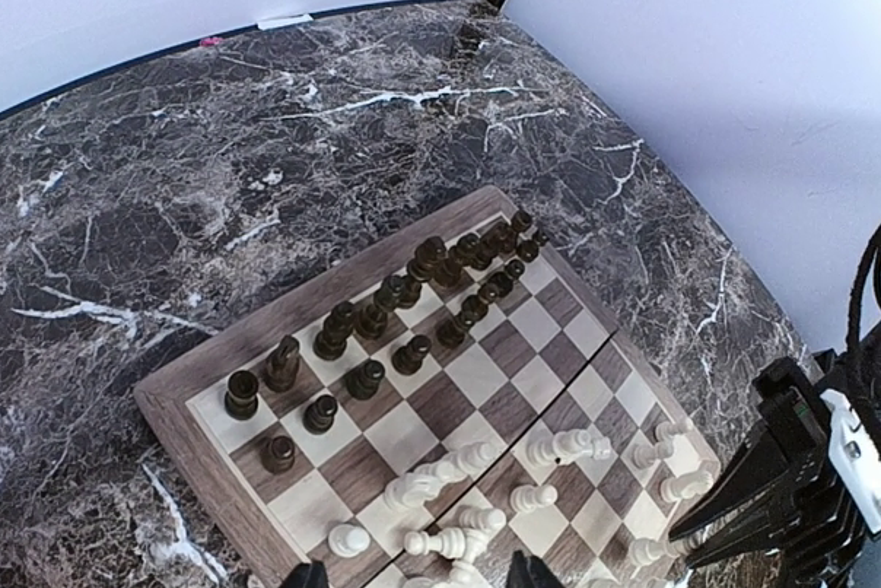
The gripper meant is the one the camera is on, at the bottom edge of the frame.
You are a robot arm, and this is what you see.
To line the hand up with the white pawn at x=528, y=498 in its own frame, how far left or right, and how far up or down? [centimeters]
right: 6.1 / down: 10.2
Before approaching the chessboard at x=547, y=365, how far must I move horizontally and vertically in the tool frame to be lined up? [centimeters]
right: 8.5 / down: 6.5
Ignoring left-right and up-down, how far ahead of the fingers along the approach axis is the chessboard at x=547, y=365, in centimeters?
20.7
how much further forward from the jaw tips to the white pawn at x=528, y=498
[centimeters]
12.7
